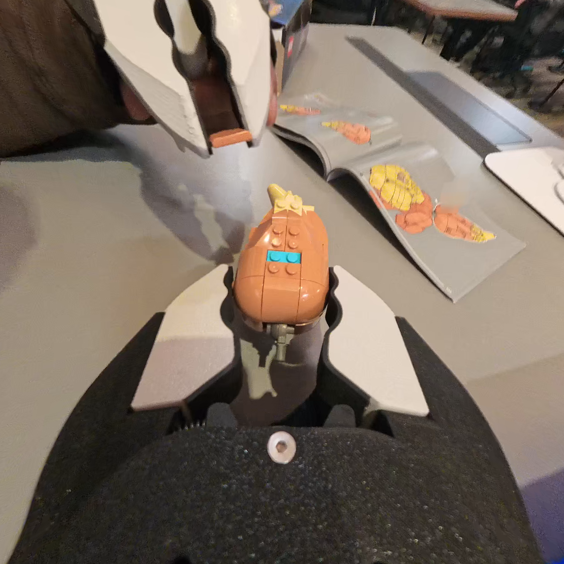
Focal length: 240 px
**Question:** The spot at pixel (325, 273) is how far from the camera, in cm?
**Answer:** 11.5 cm or so.

**Question:** The spot at pixel (335, 250) vs the spot at pixel (164, 152), which is nearer the lens?
**Answer:** It looks like the spot at pixel (335, 250) is nearer.

**Question:** Would the spot at pixel (21, 350) be farther from the viewpoint than the spot at pixel (548, 166)?
**Answer:** No

